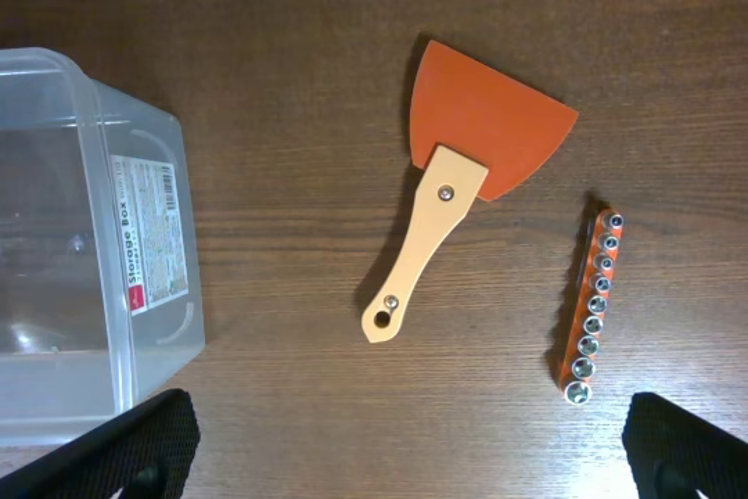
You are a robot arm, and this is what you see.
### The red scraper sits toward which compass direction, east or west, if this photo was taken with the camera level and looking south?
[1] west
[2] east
1

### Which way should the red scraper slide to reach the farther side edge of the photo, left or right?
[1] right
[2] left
2

